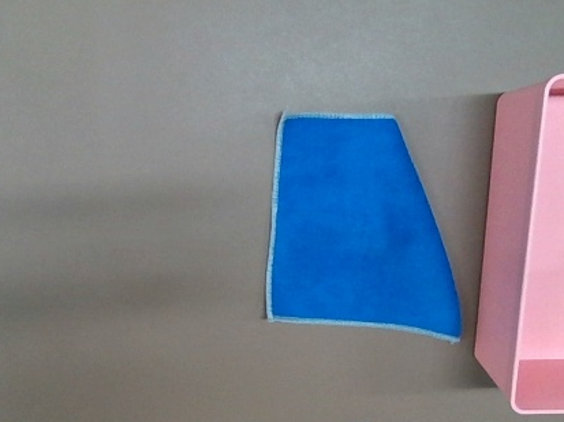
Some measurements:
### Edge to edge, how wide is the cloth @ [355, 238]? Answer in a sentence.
It's about 183 millimetres across.

